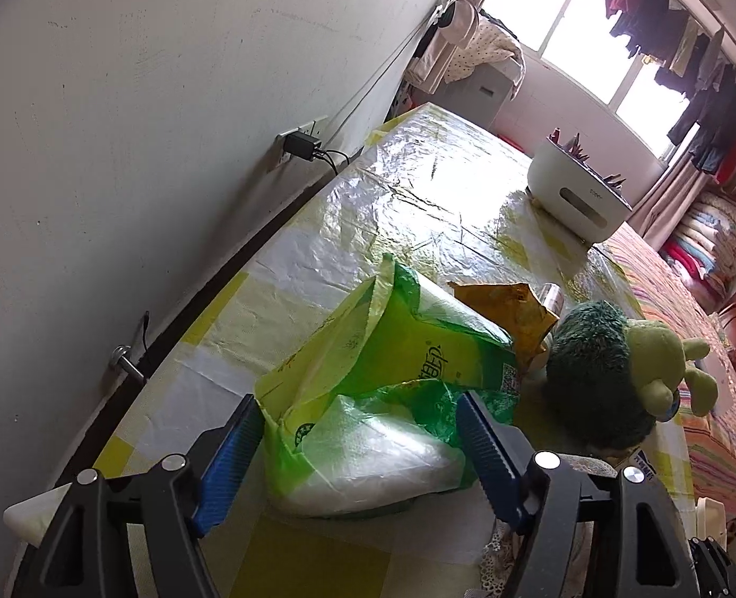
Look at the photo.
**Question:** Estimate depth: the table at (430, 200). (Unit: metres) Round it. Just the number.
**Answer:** 0.33

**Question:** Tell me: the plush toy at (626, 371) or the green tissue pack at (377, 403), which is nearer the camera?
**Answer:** green tissue pack

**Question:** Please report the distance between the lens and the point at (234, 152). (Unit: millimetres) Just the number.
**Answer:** 457

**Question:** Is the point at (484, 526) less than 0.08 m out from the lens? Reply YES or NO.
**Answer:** NO

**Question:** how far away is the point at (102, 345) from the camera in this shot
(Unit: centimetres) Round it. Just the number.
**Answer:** 33

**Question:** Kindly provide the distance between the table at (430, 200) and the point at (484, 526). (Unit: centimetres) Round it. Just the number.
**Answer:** 30

